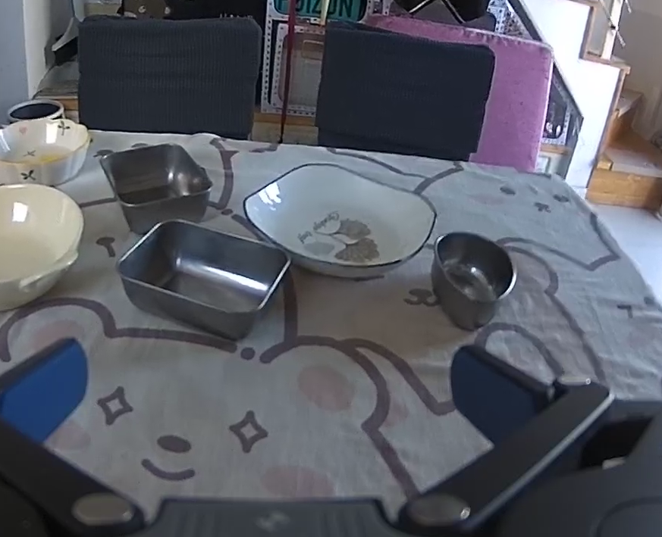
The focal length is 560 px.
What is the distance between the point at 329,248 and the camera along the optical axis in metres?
0.61

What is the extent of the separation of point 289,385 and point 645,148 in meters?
3.04

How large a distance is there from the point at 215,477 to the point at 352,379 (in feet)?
0.48

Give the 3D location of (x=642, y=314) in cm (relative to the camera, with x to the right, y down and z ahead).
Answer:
(36.0, 6.0, 57.8)

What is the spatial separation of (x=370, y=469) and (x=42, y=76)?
2.49 metres

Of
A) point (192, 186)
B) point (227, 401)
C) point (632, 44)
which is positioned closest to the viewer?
point (227, 401)

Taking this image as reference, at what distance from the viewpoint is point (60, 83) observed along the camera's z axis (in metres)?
2.27

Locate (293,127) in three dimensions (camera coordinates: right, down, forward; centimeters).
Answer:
(-15.4, -59.7, 234.1)

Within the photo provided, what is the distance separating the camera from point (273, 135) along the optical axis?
232.6 cm

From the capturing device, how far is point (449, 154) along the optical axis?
128.7 cm

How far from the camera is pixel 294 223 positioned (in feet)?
2.12

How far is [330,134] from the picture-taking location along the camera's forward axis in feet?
4.22

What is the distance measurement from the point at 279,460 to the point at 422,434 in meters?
0.11

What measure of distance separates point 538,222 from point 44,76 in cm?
234.2

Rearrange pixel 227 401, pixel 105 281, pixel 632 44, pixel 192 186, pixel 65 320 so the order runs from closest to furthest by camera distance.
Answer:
1. pixel 227 401
2. pixel 65 320
3. pixel 105 281
4. pixel 192 186
5. pixel 632 44

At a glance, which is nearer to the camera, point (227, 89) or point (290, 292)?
point (290, 292)

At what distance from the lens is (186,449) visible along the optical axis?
1.244 ft

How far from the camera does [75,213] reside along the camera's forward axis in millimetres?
500

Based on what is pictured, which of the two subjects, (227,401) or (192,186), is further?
(192,186)

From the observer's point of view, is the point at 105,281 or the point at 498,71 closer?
the point at 105,281

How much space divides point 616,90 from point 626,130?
0.66 m

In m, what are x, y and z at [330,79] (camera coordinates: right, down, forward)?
(0.003, -0.418, 1.209)

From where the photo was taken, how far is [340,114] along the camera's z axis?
49.29 inches
